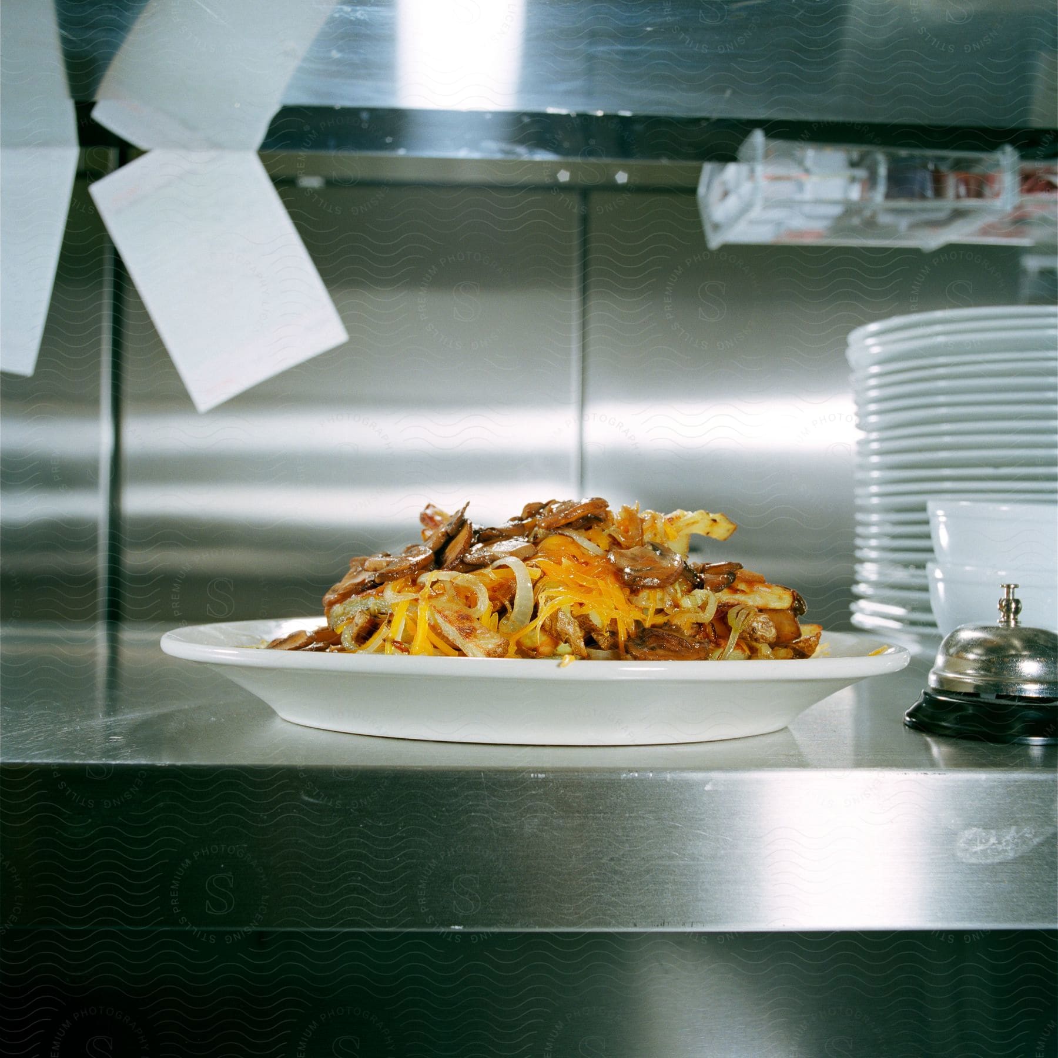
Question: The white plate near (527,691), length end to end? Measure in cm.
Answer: 28.2cm

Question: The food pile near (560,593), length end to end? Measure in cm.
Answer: 23.1cm

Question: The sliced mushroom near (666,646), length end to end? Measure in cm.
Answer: 3.5cm

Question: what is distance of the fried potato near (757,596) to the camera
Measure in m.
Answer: 0.597m

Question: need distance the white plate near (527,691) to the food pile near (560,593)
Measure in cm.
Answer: 6.7cm

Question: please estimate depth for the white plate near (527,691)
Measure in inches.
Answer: 20.0in

